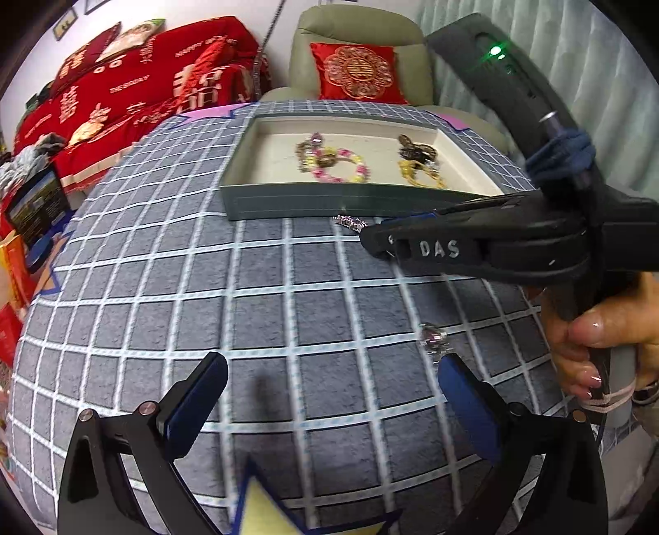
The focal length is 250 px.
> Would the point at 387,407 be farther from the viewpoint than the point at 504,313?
No.
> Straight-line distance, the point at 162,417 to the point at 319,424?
~8.1 cm.
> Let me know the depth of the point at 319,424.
~11.8 cm.
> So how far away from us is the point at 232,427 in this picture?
~11.1 cm.
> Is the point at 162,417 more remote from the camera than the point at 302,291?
No.
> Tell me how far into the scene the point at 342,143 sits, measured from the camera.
~31.3 cm.
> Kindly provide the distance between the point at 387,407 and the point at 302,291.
~8.9 cm.
